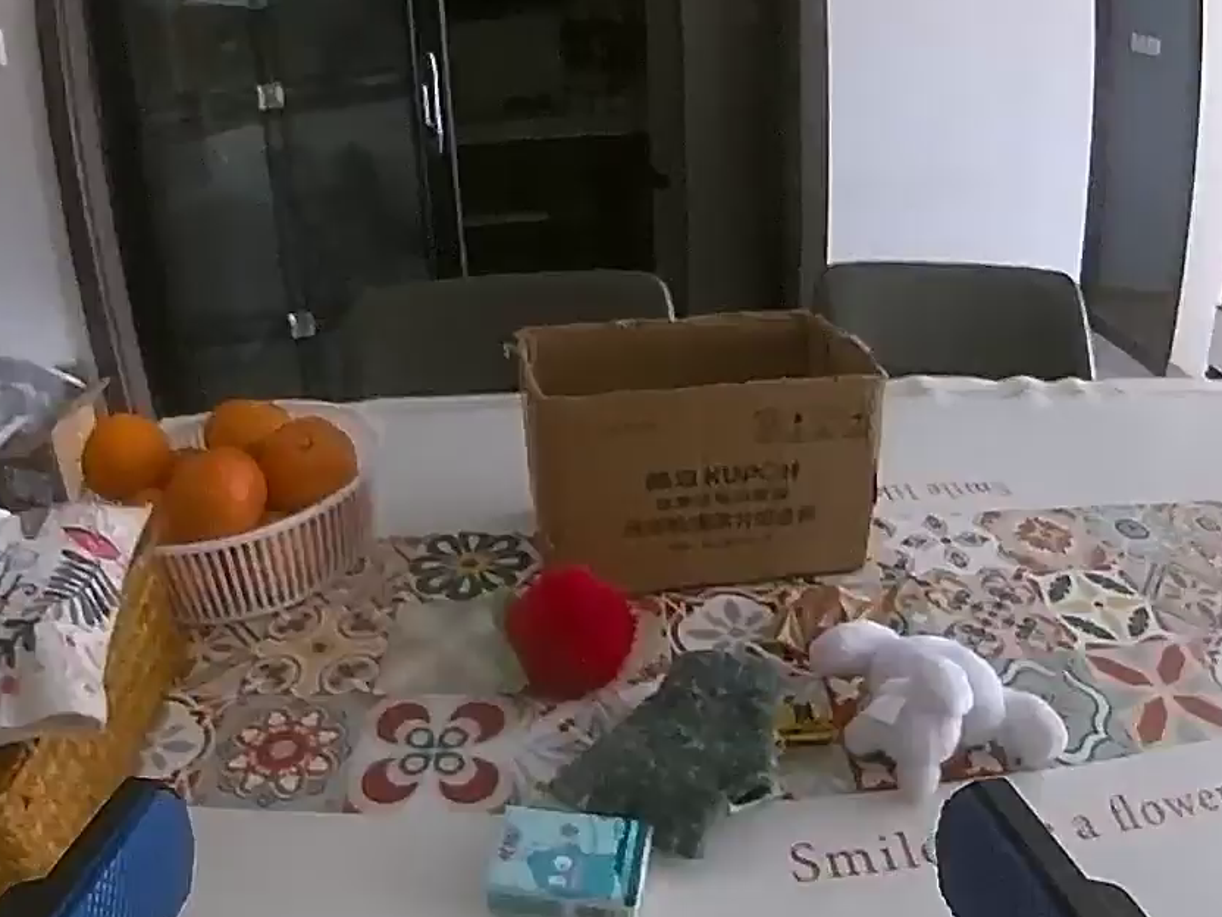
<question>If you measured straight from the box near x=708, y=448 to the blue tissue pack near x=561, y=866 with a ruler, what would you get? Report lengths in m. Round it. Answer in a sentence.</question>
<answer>Going straight from the box near x=708, y=448 to the blue tissue pack near x=561, y=866 covers 0.29 m.</answer>
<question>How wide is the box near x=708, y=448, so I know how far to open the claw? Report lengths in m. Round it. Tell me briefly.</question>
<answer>The true width of the box near x=708, y=448 is 0.23 m.</answer>
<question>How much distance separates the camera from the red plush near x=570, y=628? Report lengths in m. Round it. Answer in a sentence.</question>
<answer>From where the picture was taken, the red plush near x=570, y=628 is about 0.52 m away.</answer>
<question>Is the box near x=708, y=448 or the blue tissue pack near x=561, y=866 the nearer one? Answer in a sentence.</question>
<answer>Of the box near x=708, y=448 and the blue tissue pack near x=561, y=866, the lower depth value goes to the blue tissue pack.</answer>
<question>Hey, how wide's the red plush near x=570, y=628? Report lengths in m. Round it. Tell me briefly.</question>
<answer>The red plush near x=570, y=628 is roughly 0.07 m across.</answer>
